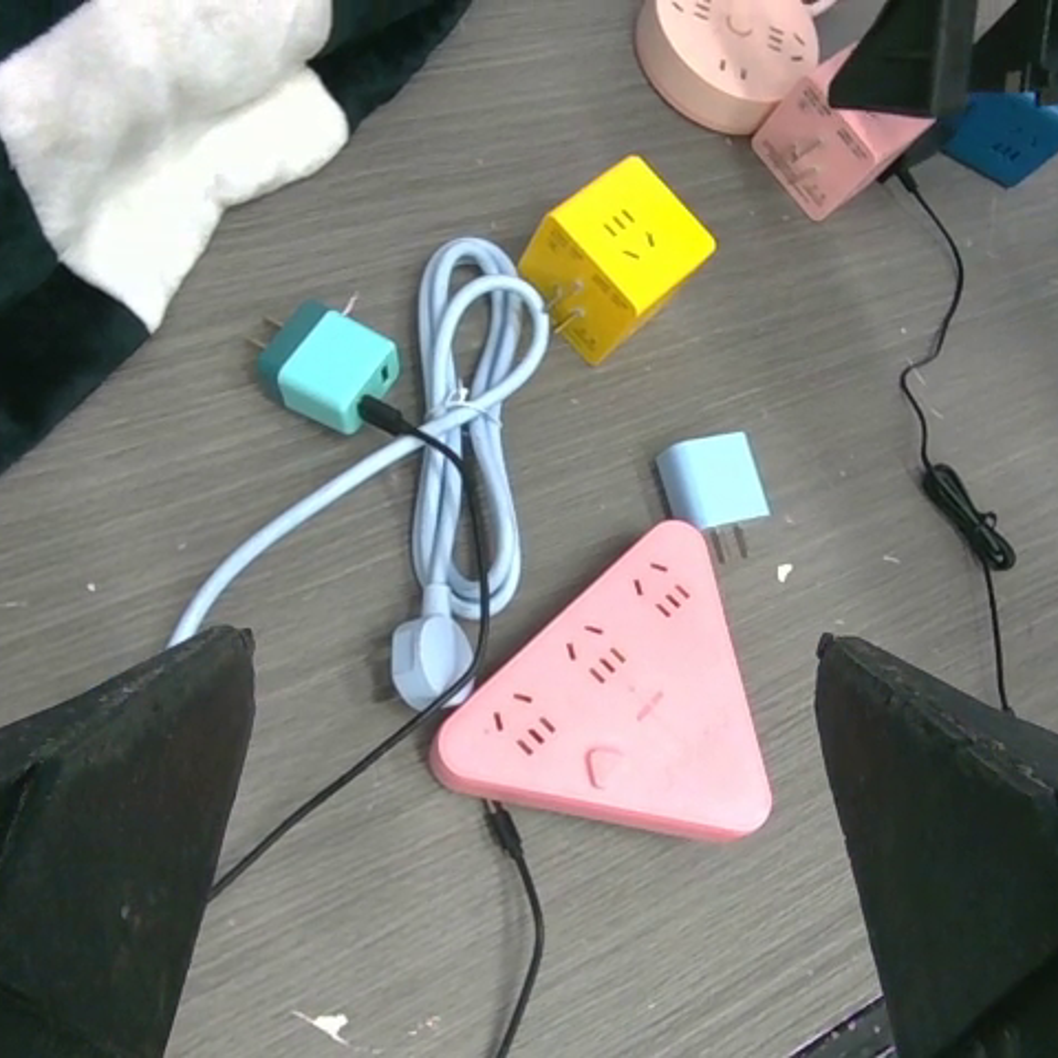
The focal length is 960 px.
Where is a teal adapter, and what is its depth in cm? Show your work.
Location: (331, 358)
Edges: (273, 337), (381, 397)
Apparent size = sqrt((381 - 273)^2 + (397 - 337)^2) = 124 px
Real size ≈ 5.0 cm
Distance from the camera = focal length * real size / apparent size = 960 * 5.0 / 124 = 38.7 cm
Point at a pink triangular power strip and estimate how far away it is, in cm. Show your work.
Location: (605, 732)
Edges: (433, 750), (738, 670)
Apparent size = sqrt((738 - 433)^2 + (750 - 670)^2) = 315 px
Real size ≈ 12.9 cm
Distance from the camera = focal length * real size / apparent size = 960 * 12.9 / 315 = 39.3 cm
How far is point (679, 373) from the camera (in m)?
0.478
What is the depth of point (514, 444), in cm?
43.9
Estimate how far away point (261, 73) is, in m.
0.380
